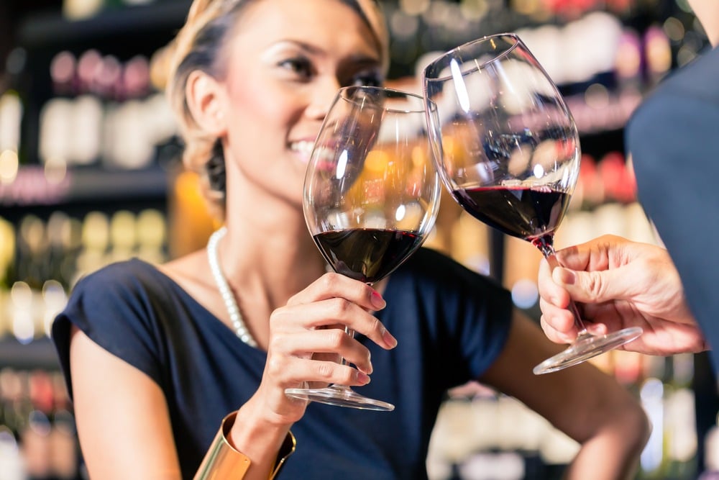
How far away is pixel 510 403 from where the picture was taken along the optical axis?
2.54 meters

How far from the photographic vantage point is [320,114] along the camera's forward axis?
45.9 inches

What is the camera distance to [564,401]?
125cm

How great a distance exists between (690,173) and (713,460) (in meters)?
2.20

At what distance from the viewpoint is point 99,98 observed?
324cm

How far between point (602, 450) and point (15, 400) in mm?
2662

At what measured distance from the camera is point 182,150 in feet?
9.84

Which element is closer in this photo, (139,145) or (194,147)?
(194,147)

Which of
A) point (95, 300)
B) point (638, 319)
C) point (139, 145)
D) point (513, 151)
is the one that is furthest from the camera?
point (139, 145)

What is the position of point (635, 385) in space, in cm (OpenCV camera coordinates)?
(81, 43, 240)

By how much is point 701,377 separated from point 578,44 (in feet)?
3.44

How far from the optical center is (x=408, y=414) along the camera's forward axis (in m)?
1.23

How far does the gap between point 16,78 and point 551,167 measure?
10.5 feet

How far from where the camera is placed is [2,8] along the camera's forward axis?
11.4 ft

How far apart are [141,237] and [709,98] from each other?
118 inches

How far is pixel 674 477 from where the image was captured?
2.37 metres

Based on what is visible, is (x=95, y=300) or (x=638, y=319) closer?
(x=638, y=319)

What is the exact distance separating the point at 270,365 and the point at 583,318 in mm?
346

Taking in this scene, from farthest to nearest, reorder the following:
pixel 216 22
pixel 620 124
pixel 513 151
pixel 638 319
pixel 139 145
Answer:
pixel 139 145, pixel 620 124, pixel 216 22, pixel 638 319, pixel 513 151

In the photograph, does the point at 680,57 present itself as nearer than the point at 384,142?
No

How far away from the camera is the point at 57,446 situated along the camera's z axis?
9.98 ft

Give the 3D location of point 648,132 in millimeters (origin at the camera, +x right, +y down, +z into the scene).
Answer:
(140, -52, 395)

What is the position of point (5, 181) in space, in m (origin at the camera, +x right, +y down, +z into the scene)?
(-1.36, -0.22, 3.12)
